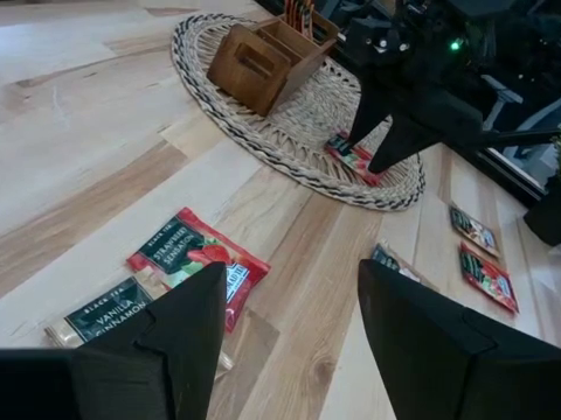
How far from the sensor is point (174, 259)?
0.24 m

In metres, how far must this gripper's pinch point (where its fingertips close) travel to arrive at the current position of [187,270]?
0.15

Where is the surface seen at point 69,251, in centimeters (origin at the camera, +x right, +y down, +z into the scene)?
(-12.1, 2.4, 21.0)

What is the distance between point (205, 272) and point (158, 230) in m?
0.17

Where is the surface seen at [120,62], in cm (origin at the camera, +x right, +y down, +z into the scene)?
(-15.3, -14.2, 35.5)

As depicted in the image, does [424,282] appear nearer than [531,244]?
Yes

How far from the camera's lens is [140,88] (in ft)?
1.13

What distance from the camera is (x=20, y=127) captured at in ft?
0.81

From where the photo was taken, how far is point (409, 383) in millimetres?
79

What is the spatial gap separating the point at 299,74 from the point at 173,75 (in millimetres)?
146

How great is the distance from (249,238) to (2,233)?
159mm

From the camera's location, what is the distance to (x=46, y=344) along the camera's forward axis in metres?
0.17

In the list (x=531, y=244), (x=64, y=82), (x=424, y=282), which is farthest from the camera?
(x=531, y=244)

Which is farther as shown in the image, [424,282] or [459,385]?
[424,282]

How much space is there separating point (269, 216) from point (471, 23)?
0.24m

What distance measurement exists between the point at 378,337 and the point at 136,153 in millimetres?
250

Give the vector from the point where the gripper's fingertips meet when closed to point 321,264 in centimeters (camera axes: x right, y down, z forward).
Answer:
(2.9, 2.5, 20.5)

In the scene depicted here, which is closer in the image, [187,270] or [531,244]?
[187,270]

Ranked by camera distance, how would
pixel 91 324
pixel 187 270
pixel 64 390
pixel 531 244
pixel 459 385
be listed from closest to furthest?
1. pixel 64 390
2. pixel 459 385
3. pixel 91 324
4. pixel 187 270
5. pixel 531 244

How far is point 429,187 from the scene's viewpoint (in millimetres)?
531

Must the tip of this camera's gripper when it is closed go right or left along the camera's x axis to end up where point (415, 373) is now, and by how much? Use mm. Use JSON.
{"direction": "right", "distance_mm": 23}

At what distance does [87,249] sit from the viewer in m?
0.22

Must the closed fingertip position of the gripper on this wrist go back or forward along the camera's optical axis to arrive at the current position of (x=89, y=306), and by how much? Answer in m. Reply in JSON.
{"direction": "forward", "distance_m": 0.084}

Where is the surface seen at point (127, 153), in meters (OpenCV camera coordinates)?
(-0.117, -0.043, 0.284)

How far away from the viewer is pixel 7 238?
0.20 m

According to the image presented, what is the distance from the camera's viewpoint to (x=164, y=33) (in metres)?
0.44

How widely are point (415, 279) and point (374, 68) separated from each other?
8.70 inches
